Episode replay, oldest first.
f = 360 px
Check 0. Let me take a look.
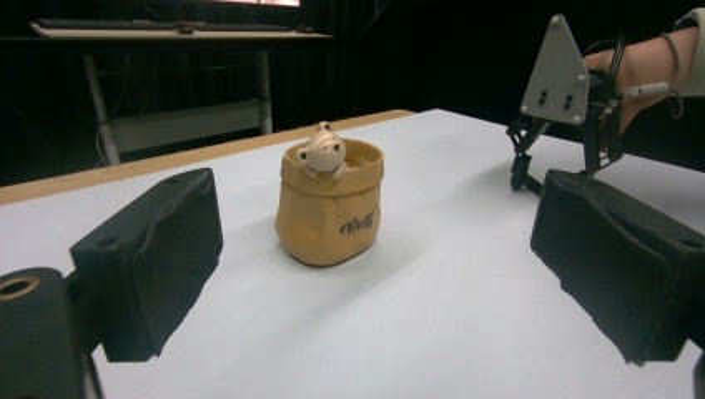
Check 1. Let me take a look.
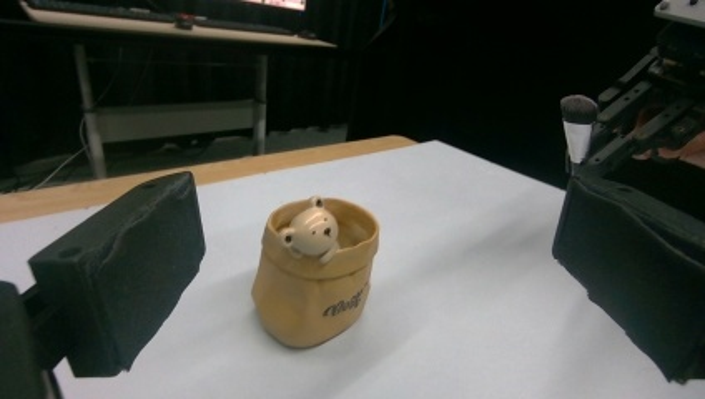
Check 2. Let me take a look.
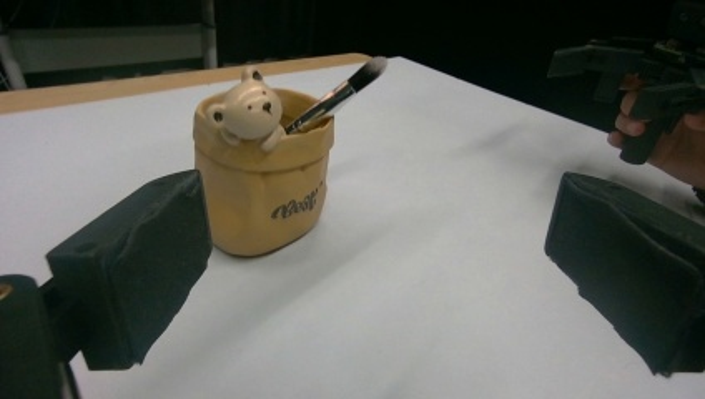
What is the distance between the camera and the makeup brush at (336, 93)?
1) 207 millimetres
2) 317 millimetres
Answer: 1)
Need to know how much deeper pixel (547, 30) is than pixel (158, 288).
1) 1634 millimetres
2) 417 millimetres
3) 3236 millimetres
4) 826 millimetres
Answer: 4)
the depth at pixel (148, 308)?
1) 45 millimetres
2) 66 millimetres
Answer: 2)
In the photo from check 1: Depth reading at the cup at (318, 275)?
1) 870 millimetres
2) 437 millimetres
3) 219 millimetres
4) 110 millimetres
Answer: 3)
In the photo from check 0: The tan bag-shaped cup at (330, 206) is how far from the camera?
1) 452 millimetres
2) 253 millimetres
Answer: 2)
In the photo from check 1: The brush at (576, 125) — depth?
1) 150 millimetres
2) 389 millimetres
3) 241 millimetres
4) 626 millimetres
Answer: 3)
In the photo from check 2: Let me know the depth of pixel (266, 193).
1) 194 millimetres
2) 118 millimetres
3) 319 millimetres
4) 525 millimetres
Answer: 1)
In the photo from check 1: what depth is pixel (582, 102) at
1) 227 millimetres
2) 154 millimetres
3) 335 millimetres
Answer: 1)
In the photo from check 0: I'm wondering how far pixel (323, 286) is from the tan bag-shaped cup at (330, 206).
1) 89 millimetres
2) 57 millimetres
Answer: 2)
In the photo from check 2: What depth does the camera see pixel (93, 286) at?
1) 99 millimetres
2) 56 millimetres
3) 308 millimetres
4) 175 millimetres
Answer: 2)
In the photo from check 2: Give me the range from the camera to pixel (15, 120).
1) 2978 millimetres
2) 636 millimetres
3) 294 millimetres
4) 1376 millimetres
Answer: 3)
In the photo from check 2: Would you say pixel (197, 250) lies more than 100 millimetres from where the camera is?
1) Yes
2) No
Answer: 2)
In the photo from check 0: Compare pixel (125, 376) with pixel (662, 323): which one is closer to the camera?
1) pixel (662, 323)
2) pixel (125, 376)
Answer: 1)
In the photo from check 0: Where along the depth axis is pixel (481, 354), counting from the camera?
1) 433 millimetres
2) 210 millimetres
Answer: 2)
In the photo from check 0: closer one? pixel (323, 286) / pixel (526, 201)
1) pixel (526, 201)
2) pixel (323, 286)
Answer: 2)
